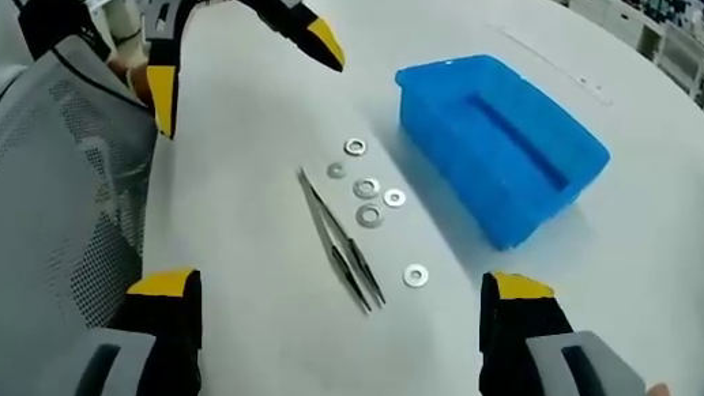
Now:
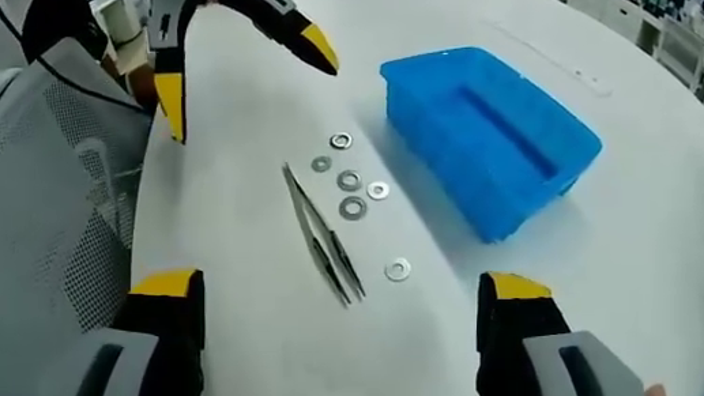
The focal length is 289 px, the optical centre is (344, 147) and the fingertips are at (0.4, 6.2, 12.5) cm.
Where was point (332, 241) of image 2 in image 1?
[350, 249]
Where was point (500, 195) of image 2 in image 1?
[512, 204]
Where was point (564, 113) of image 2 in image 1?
[573, 124]
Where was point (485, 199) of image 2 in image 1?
[498, 207]
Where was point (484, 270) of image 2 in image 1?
[487, 270]
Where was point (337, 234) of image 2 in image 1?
[355, 242]
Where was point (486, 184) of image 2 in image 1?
[499, 193]
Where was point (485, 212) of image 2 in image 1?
[498, 221]
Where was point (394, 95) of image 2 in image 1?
[407, 103]
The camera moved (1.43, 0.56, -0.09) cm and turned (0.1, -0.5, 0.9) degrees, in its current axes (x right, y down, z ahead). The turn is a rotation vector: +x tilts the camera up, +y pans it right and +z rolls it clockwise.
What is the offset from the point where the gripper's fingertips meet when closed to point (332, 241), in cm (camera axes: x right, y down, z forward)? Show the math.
In image 1: (350, 249)
Lens distortion: too large to triangulate
Depth ~ 18.1 cm
Right of the camera ~ -0.8 cm
Down from the camera ~ 6.2 cm
From the fingertips = (right, down, depth) - fingertips = (-0.8, 6.2, 18.1) - (0.4, 6.2, 12.5) = (-1.2, 0.0, 5.6) cm
Between the fingers? no
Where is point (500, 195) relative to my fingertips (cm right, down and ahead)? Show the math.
In image 1: (512, 204)
Lens distortion: too large to triangulate
Depth ~ 14.5 cm
Right of the camera ~ 8.8 cm
Down from the camera ~ 2.7 cm
From the fingertips = (right, down, depth) - fingertips = (8.8, 2.7, 14.5) - (0.4, 6.2, 12.5) = (8.4, -3.5, 2.0) cm
Between the fingers? no
